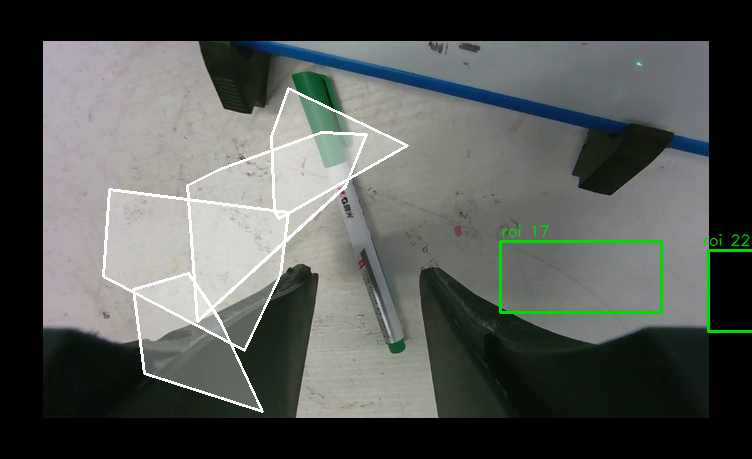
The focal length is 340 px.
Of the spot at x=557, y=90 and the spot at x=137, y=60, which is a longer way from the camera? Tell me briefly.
The spot at x=137, y=60, I'd say.

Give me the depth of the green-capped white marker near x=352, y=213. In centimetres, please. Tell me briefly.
16.2 centimeters or so.

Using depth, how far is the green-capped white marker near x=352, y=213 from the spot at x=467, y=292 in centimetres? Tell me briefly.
About 7.5 centimeters.

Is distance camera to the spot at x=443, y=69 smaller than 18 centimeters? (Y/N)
Y

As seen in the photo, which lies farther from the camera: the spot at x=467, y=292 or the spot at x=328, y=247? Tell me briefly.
The spot at x=328, y=247, I'd say.

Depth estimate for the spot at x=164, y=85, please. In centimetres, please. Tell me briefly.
The spot at x=164, y=85 sits about 16.4 centimeters away.

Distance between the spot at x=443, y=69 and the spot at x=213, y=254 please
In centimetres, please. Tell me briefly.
Around 14.9 centimeters.

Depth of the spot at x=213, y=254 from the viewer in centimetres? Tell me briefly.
The spot at x=213, y=254 sits about 18.7 centimeters away.

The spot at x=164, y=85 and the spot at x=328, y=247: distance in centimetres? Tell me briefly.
Looks like 11.3 centimeters.

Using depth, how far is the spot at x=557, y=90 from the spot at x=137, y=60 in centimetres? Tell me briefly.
Straight line: 18.6 centimeters.

